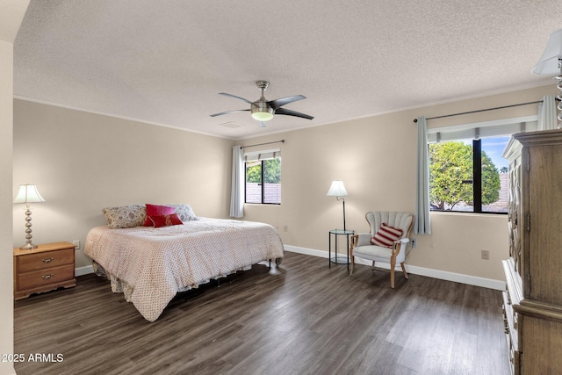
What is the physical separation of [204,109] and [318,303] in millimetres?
3244

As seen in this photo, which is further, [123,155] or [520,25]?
[123,155]

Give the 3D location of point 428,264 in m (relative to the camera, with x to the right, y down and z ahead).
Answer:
(2.18, 1.14, 3.85)

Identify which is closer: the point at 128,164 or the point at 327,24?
the point at 327,24

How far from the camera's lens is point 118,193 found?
4.46 meters

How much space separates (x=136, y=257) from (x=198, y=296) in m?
0.84

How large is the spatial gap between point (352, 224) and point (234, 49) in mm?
3389

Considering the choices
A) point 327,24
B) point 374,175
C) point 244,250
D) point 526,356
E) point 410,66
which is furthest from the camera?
point 374,175

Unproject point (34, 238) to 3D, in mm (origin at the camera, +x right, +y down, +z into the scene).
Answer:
(-3422, 708, 3629)

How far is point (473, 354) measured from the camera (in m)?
2.05

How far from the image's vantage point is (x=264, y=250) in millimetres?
3947

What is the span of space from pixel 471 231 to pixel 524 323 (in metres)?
2.72

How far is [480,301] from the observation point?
9.85 feet

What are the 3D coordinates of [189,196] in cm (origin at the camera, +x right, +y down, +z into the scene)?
(-194, 19, 551)

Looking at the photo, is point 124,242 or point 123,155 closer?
point 124,242

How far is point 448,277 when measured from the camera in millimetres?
3691

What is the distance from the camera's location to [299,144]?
17.4ft

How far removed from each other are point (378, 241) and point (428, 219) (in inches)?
29.5

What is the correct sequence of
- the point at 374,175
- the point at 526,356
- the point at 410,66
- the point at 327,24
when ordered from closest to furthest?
the point at 526,356 < the point at 327,24 < the point at 410,66 < the point at 374,175

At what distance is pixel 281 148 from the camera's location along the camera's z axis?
220 inches

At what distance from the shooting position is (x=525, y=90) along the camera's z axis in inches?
127

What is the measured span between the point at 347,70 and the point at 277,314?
2.68 meters

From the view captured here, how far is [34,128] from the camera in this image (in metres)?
3.65
